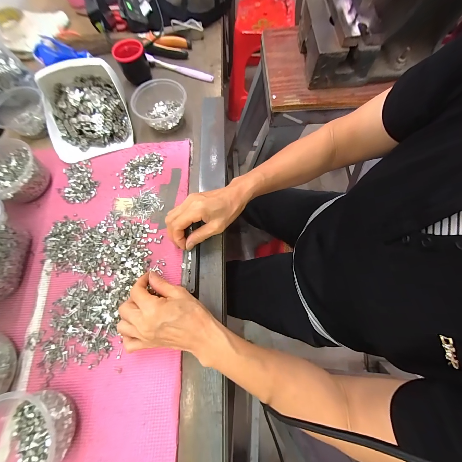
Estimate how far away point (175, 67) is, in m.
0.47
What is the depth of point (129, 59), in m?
0.43
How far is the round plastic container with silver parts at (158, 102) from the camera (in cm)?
41.2
